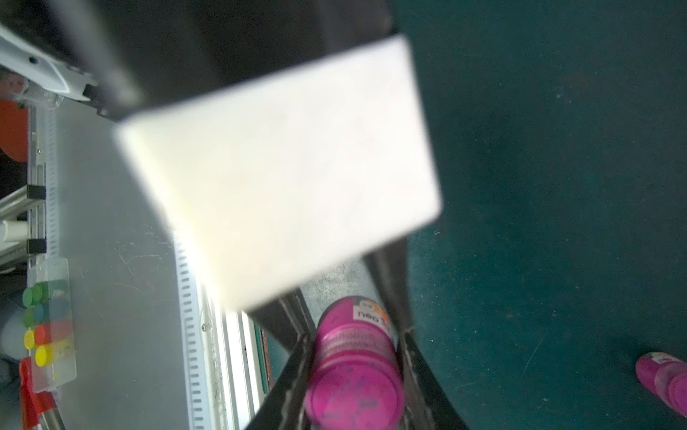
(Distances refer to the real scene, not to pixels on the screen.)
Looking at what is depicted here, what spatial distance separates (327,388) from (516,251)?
0.812ft

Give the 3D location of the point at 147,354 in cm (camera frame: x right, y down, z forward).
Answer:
(-33.9, 22.4, 40.2)

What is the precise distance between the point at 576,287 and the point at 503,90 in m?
0.201

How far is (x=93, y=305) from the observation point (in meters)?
0.460

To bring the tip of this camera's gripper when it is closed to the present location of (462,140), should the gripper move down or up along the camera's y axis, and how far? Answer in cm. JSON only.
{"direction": "up", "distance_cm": 12.4}

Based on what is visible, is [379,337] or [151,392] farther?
[151,392]

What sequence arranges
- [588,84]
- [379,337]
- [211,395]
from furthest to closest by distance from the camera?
[211,395] > [588,84] > [379,337]

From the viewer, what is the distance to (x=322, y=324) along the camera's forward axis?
94 mm

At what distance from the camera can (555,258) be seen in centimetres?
23.7

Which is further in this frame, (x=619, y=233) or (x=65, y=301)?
(x=65, y=301)

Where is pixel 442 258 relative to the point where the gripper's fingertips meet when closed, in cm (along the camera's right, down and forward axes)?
(10.2, 0.0, 17.5)

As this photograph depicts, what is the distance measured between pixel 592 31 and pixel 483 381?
35.0 cm

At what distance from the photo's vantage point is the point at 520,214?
250 millimetres

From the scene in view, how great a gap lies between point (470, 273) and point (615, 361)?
133 millimetres

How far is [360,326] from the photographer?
86 mm

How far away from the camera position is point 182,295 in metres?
0.387

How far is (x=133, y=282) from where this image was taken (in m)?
0.429

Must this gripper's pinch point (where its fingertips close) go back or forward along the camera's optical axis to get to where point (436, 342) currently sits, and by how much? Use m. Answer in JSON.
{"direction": "forward", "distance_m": 0.169}

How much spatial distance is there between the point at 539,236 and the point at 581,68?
0.165 m

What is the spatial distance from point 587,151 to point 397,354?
0.926ft

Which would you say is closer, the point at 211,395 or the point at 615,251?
the point at 615,251

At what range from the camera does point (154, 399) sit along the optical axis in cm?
38.8

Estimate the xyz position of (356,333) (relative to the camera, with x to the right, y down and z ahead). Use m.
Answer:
(0.002, 0.040, 0.084)

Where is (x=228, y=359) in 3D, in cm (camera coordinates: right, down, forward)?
(-17.7, 20.2, 34.9)

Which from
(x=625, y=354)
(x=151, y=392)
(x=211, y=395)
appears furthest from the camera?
(x=151, y=392)

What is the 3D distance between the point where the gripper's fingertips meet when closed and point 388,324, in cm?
1.7

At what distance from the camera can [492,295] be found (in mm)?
251
